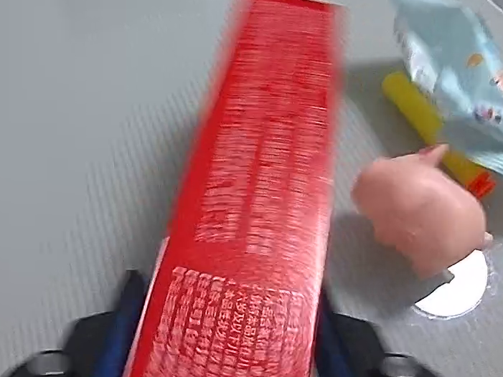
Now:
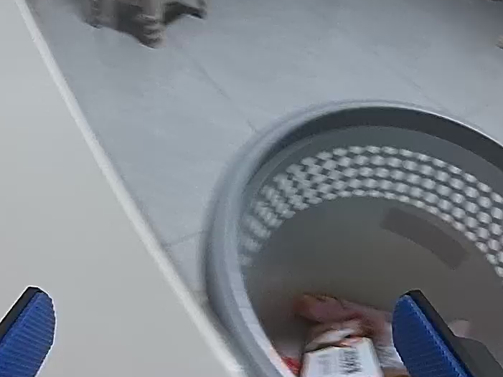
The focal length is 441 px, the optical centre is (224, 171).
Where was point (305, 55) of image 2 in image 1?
hidden
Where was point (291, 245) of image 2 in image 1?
out of view
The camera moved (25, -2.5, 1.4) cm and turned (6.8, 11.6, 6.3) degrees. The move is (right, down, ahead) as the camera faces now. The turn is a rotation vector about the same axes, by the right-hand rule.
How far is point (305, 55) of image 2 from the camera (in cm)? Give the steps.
Same point in image 1: hidden, so can't triangulate
Depth ~ 170.4 cm
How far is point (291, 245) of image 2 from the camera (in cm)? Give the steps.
Same point in image 1: out of view, so can't triangulate
Depth ~ 36.5 cm
